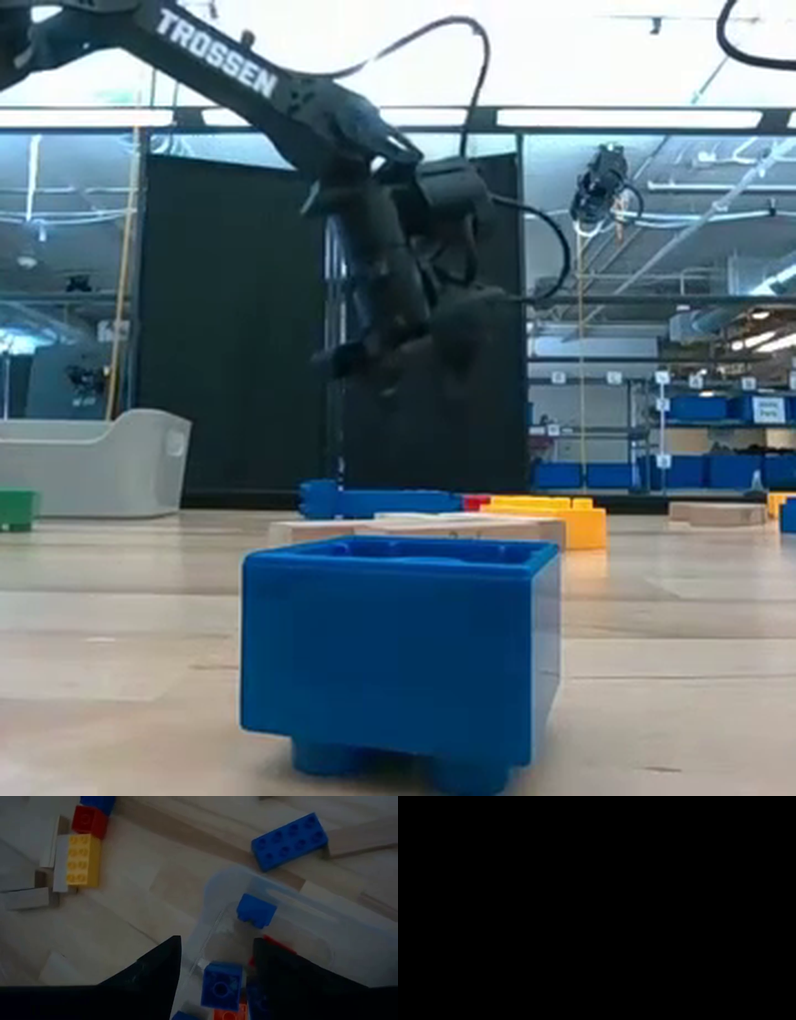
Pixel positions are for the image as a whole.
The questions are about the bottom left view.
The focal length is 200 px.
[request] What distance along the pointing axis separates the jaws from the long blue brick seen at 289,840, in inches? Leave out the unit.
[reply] 4.3
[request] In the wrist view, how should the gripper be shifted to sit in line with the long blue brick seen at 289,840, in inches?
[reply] right 3.0 / up 2.0
